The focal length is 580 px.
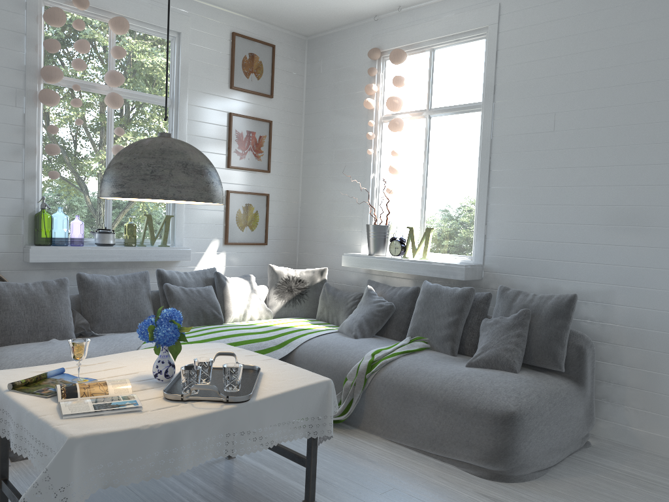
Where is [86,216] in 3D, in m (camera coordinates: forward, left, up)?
(5.23, 2.24, 0.41)

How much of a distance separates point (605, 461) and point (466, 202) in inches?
96.3

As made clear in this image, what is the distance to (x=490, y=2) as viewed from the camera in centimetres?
507

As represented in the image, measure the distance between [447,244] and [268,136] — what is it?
2393mm

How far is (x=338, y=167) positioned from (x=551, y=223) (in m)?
2.56

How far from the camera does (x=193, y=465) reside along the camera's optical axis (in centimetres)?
236

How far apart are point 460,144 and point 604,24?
150cm

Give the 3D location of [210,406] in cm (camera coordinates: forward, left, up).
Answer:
(250, 53, -63)

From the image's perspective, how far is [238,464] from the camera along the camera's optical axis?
3604 millimetres

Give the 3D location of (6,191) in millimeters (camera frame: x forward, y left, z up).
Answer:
(4704, 2660, 571)

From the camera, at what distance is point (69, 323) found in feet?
14.7

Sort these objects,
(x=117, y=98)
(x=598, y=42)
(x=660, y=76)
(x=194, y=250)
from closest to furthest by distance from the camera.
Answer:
(x=660, y=76) → (x=598, y=42) → (x=117, y=98) → (x=194, y=250)

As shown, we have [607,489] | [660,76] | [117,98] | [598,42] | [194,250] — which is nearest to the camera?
[607,489]

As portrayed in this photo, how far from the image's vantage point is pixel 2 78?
462cm

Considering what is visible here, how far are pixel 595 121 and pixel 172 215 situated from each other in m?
3.82

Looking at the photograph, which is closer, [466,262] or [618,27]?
[618,27]

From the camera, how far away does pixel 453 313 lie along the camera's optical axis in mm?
4632

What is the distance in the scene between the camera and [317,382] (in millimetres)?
2945

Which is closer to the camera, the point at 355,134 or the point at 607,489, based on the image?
the point at 607,489

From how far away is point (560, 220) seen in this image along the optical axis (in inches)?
183

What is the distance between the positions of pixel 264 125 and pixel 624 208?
3.79m

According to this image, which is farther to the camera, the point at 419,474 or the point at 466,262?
the point at 466,262

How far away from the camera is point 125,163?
2.59 m
